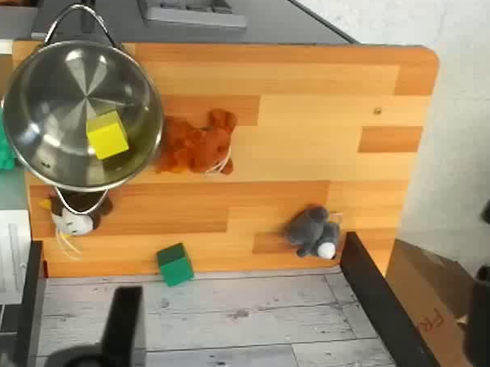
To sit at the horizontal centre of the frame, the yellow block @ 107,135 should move right.
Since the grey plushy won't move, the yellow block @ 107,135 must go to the right in the image to meet it.
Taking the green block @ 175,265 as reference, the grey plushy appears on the right side in the photo.
